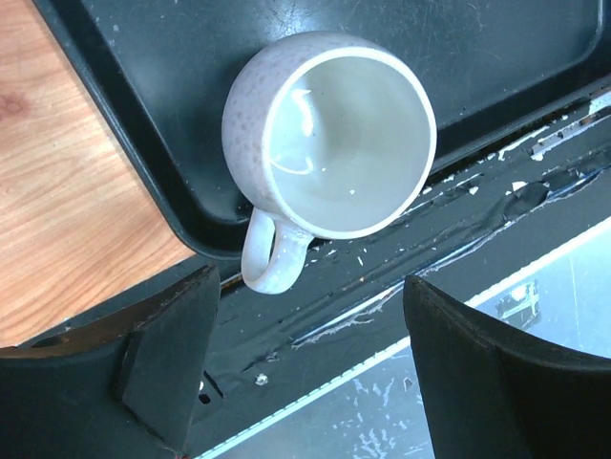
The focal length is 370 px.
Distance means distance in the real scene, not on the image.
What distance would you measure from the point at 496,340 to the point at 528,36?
0.26 meters

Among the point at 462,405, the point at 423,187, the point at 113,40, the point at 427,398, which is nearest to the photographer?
the point at 462,405

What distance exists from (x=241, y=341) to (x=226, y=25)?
20.3 cm

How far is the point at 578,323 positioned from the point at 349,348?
26.4 centimetres

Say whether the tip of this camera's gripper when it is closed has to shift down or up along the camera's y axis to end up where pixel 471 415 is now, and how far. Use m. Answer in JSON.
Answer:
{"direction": "down", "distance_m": 0.023}

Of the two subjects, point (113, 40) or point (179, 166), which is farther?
point (179, 166)

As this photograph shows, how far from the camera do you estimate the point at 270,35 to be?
205mm

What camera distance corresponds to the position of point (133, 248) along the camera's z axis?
22.5 cm

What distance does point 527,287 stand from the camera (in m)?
0.34

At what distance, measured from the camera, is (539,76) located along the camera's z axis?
0.27 meters

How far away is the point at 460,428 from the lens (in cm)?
9.0

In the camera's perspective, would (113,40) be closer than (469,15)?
Yes

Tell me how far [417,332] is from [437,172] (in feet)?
0.57

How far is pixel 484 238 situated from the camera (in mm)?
304

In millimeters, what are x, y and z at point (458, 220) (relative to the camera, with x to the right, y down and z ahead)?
(116, -10, 292)

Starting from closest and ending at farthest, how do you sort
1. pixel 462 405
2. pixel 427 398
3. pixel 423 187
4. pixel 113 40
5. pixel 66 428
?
pixel 66 428, pixel 462 405, pixel 427 398, pixel 113 40, pixel 423 187

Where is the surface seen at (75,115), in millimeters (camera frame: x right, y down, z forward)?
(-122, -61, 191)

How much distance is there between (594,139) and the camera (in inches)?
12.06

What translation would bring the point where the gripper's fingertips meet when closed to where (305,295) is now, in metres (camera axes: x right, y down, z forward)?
(-0.004, 0.028, 0.125)

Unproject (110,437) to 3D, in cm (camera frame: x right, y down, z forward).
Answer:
(-4.0, 4.1, 7.4)

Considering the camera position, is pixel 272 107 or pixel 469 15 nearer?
pixel 272 107

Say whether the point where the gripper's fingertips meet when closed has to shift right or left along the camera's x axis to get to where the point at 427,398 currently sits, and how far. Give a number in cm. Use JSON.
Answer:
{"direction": "right", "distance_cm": 3.7}

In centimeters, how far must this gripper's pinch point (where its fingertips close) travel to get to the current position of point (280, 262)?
2.6

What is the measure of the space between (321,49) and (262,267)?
10.1 centimetres

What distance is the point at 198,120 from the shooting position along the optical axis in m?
0.21

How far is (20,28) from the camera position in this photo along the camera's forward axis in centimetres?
17.3
